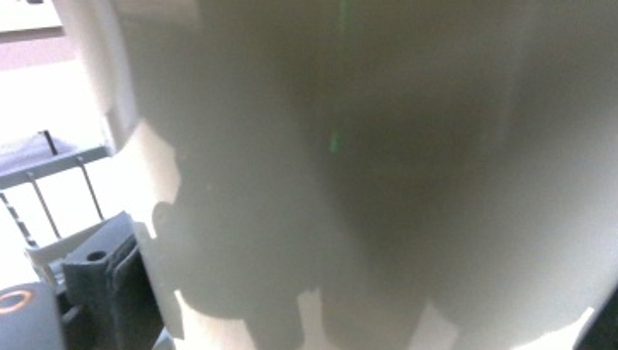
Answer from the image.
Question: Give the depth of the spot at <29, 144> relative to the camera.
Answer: 2.10 meters

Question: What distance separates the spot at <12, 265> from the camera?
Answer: 0.30 meters

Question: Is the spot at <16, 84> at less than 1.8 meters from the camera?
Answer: yes

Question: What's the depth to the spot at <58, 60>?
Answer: 1.39 meters

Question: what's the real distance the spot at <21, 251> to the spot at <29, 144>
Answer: 2.23 meters

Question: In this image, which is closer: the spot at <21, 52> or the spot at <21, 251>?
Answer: the spot at <21, 251>

